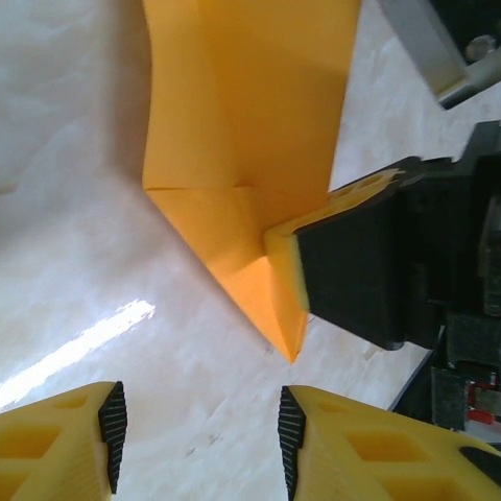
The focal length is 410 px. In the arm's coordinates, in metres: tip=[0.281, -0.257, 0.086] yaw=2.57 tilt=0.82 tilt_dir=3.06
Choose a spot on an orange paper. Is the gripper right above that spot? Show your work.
Orange paper: pixel (252, 72)
Spot straight below the gripper: (64, 335)
Offset right in the picture ~ 0.064 m
Offset up in the picture ~ 0.098 m
Picture right, in the arm's axes = (cos(yaw), sin(yaw)) = (cos(2.57), sin(2.57)) = (-0.841, 0.541)
Picture up, in the arm's axes = (-sin(yaw), cos(yaw)) = (-0.541, -0.841)
Move = offset right * picture right + offset up * picture up = 0.064 * (-0.841, 0.541) + 0.098 * (-0.541, -0.841) = (-0.107, -0.048) m
Goal = tip + move = (0.281, -0.257) + (-0.107, -0.048) = (0.174, -0.305) m
Distance to move = sqrt((-0.107)**2 + (-0.048)**2) = 0.117 m
Lined up (within 0.02 m)? 0.117 >= 0.02, so no
